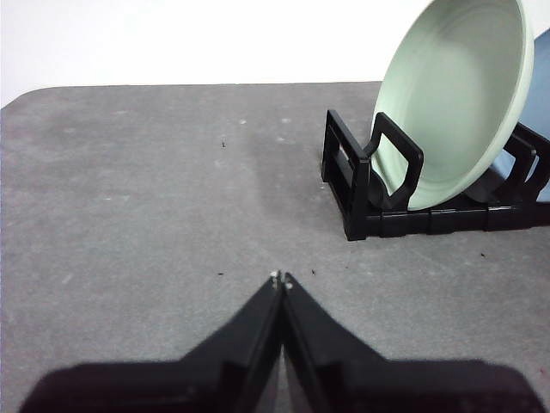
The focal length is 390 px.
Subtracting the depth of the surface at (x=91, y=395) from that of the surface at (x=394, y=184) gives 13.5 in.
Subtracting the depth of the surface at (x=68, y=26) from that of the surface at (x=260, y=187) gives -9.5 in.
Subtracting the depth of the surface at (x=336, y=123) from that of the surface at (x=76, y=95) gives 11.2 in.
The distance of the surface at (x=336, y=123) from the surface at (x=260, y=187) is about 4.1 in.
